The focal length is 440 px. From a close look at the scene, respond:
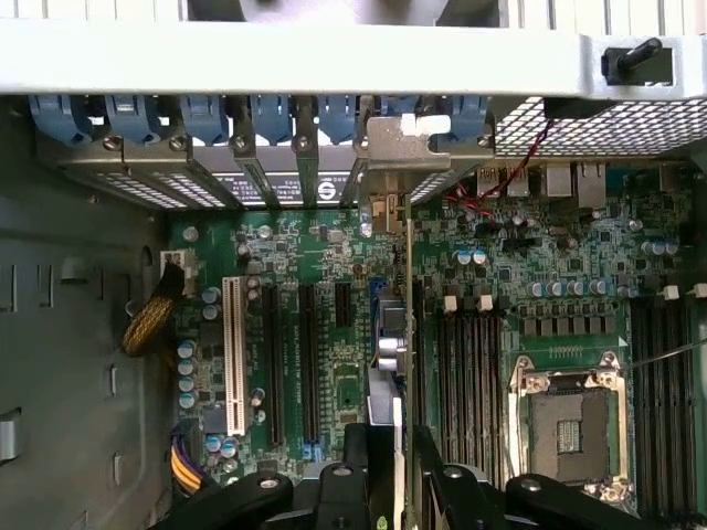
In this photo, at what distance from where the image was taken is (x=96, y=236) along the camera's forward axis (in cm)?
17.7

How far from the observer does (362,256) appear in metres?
0.256

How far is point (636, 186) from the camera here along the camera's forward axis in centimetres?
27.1

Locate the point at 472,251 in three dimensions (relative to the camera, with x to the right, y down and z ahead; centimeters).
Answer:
(7.1, -1.1, 25.8)

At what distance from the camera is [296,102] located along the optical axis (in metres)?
0.137

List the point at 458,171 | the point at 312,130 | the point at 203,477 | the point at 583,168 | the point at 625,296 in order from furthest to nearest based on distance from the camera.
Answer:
the point at 625,296 → the point at 583,168 → the point at 203,477 → the point at 458,171 → the point at 312,130

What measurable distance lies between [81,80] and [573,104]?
12.6cm

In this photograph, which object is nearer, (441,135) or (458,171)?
(441,135)

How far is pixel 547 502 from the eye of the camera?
0.277 ft

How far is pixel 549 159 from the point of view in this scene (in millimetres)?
230

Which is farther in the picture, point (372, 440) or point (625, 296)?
point (625, 296)

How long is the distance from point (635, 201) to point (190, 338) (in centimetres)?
28.4

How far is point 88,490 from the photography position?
0.164 m

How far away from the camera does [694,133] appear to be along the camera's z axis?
19.6 centimetres

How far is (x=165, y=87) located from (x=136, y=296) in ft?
0.466

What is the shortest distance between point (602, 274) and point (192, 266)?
0.804 ft

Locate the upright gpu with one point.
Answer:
[389, 332]

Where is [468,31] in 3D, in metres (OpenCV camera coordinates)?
(0.028, -0.058, 0.105)
